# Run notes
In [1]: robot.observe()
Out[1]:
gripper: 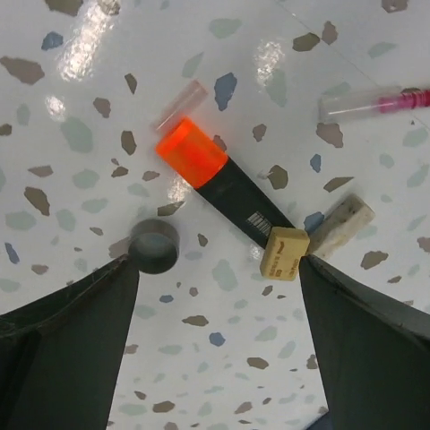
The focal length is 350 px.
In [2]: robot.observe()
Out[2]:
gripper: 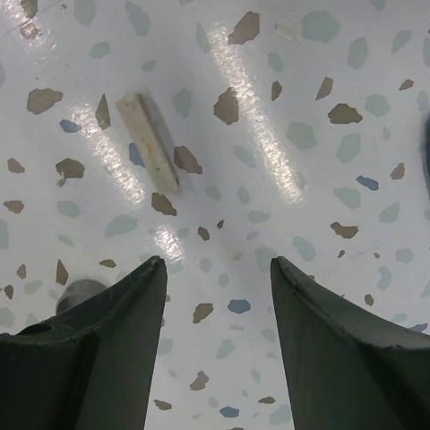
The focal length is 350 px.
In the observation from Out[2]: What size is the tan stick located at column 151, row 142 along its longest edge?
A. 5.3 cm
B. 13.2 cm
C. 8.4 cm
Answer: A.
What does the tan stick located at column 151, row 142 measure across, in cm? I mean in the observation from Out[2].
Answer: 1.3 cm
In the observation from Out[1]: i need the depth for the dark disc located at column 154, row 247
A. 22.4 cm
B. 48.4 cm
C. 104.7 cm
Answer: A.
